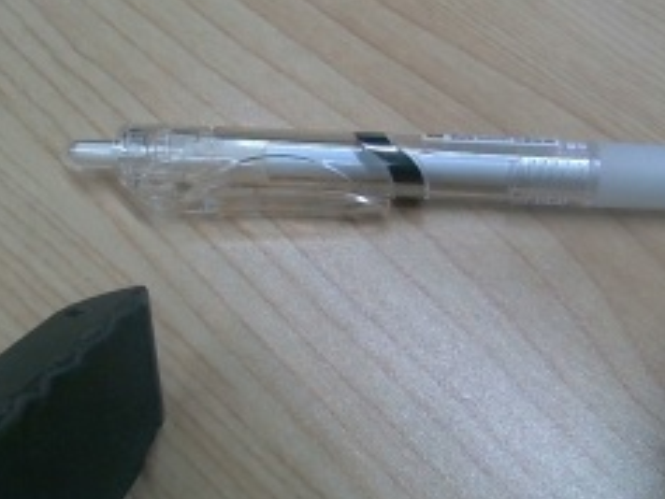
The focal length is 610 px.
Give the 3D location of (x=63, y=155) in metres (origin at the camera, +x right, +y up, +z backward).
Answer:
(-0.053, 0.019, -0.128)

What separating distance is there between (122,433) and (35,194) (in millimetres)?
65

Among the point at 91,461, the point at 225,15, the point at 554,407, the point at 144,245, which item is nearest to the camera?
the point at 91,461

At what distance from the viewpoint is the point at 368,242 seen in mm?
112

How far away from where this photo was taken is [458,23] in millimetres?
137

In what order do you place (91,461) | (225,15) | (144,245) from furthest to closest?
(225,15)
(144,245)
(91,461)

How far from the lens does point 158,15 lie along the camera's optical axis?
0.146 meters

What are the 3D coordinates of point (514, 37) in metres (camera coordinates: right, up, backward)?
(0.041, 0.047, -0.133)

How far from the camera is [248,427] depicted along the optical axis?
0.097 m

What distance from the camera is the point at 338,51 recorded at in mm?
136

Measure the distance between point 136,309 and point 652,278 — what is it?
0.084 meters

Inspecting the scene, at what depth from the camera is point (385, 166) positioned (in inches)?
4.25

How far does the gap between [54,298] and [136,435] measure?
0.134ft

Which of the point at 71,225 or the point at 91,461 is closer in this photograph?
the point at 91,461

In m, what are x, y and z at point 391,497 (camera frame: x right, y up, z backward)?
(0.009, -0.037, -0.090)

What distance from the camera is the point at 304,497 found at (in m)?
0.091

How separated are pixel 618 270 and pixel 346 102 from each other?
0.064 meters

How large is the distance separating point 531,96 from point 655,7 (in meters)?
0.041

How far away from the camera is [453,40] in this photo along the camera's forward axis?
0.135 metres

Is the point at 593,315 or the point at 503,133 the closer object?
the point at 593,315

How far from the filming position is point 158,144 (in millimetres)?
114

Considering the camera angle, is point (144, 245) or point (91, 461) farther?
point (144, 245)

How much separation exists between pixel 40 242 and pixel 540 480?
9.7 centimetres
